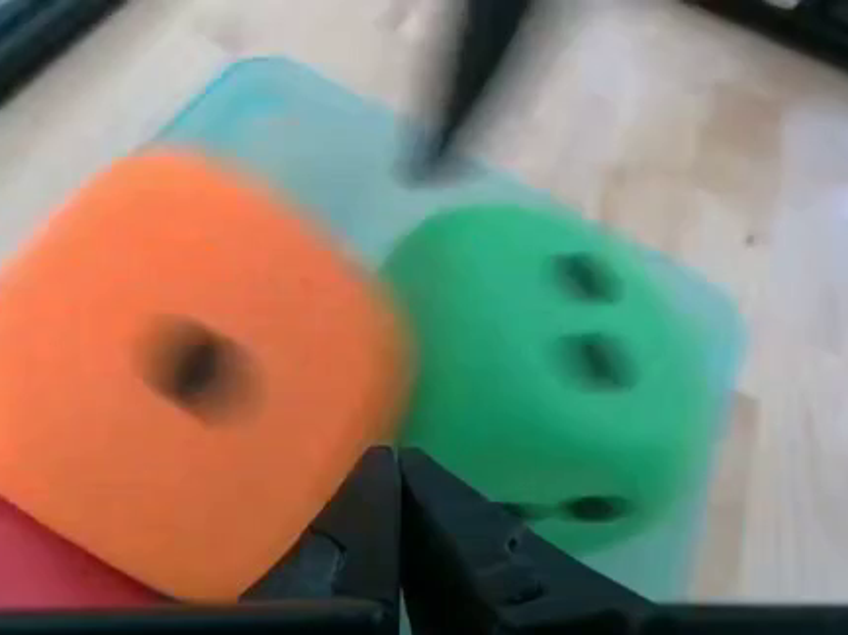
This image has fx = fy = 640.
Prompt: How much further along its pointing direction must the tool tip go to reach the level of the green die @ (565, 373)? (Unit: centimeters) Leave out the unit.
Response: 3.6

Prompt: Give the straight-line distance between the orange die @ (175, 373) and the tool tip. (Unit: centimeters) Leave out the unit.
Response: 5.0

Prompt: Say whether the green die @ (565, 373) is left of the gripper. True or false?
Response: False.

